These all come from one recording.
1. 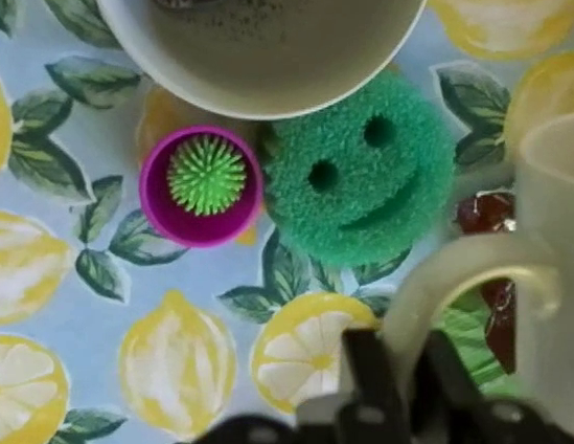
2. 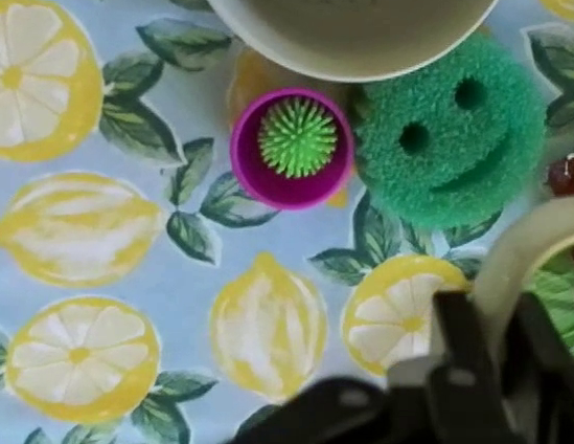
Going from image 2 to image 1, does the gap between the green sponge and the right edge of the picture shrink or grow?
grow
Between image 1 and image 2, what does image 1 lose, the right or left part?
left
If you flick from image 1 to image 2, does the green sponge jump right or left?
right
